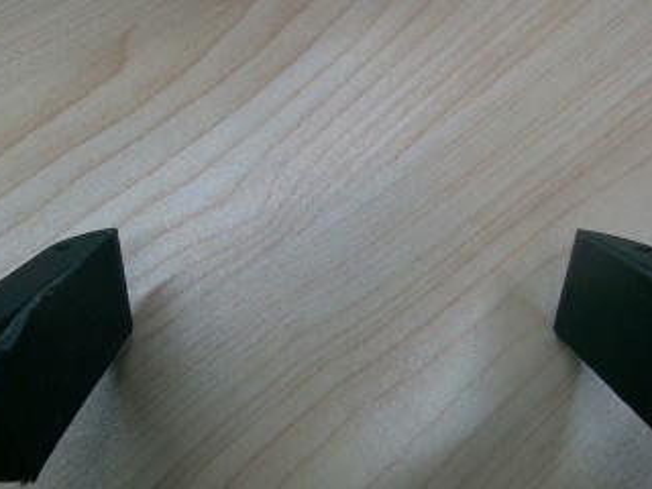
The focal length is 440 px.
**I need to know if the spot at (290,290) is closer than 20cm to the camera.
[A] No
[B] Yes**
B

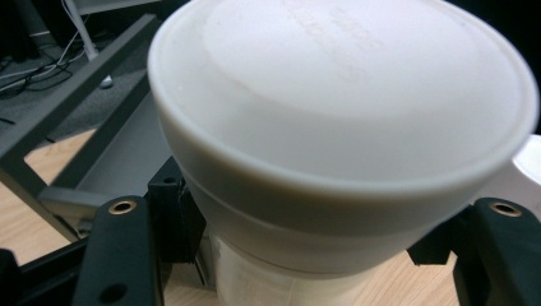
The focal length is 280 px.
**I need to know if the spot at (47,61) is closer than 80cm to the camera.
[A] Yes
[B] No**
B

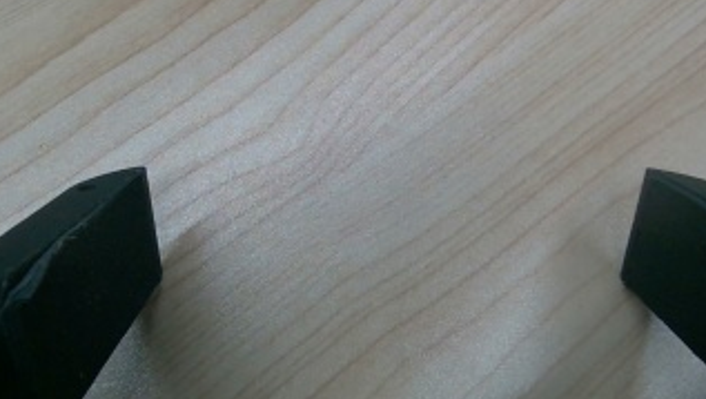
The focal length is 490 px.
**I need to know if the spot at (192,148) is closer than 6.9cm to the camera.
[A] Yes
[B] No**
B

